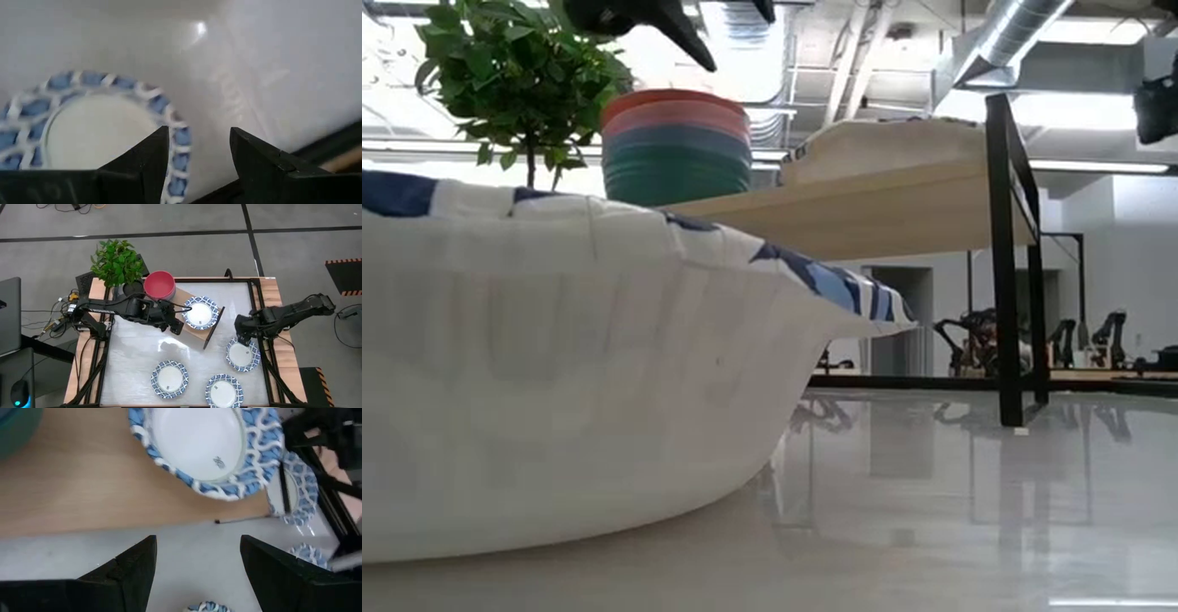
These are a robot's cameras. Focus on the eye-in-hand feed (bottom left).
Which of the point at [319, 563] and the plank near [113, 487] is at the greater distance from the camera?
the point at [319, 563]
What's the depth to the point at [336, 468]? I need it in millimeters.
582 millimeters
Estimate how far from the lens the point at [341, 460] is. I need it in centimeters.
28.4 centimeters
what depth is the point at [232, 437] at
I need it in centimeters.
24.2 centimeters
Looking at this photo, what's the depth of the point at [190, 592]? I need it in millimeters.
354 millimeters
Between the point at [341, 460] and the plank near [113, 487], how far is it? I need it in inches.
13.4 inches
